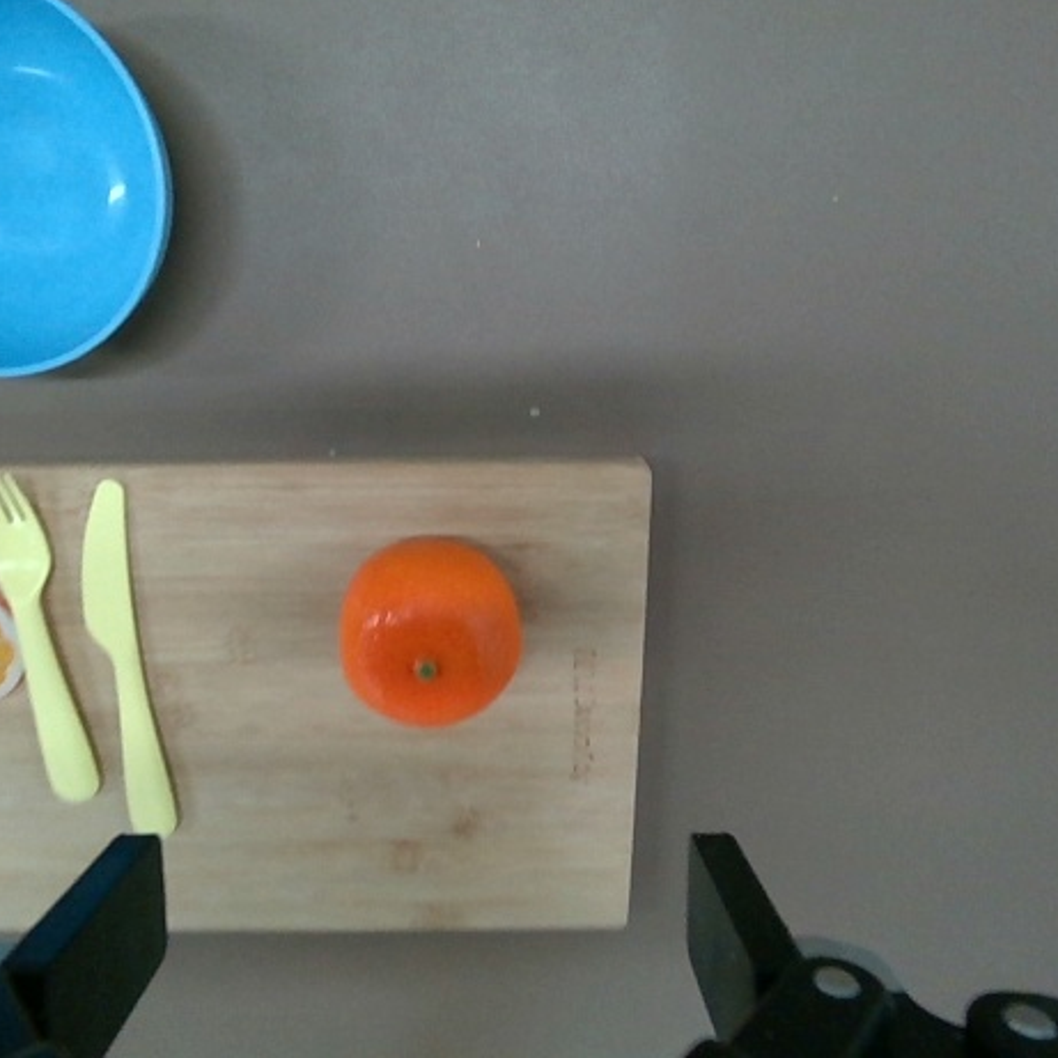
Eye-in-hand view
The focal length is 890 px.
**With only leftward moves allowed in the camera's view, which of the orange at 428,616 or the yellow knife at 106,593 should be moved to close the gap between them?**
the orange

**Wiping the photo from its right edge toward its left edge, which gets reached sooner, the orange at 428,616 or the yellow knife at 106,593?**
the orange

